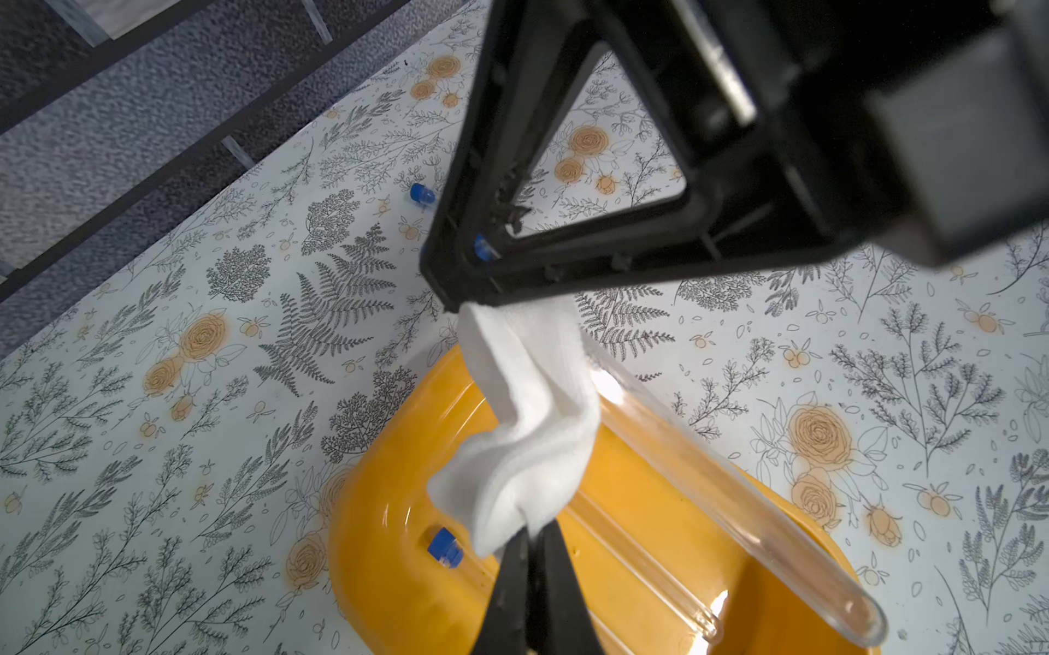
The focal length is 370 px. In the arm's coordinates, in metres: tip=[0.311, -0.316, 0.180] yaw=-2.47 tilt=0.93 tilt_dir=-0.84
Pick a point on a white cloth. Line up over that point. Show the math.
White cloth: pixel (528, 418)
Spot straight below the gripper: (551, 526)
Gap right in the picture ≈ 0.001 m
Gap up in the picture ≈ 0.025 m
Picture right, in the arm's axes = (cos(yaw), sin(yaw)) = (cos(-2.47), sin(-2.47)) = (-0.783, -0.622)
Picture up, in the arm's axes = (-sin(yaw), cos(yaw)) = (0.622, -0.783)
Move = gap right * picture right + gap up * picture up = 0.001 * (-0.783, -0.622) + 0.025 * (0.622, -0.783) = (0.015, -0.020) m
New position = tip + move = (0.311, -0.316) + (0.015, -0.020) = (0.326, -0.336) m
Distance to move = sqrt(0.015^2 + (-0.020)^2) = 0.025 m
Already lined up (within 0.02 m)? 0.025 >= 0.02, so no
